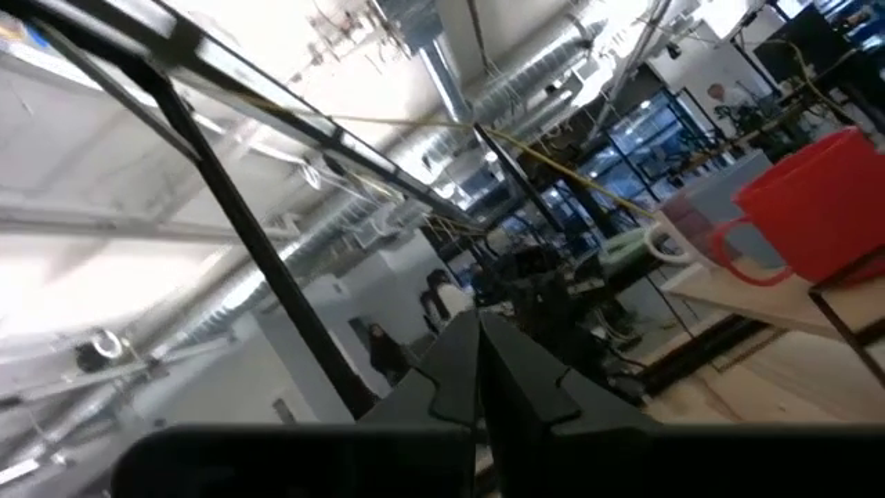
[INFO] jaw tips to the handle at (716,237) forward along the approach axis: 0.250 meters.
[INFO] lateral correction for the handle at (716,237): Right.
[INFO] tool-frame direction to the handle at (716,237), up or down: Down.
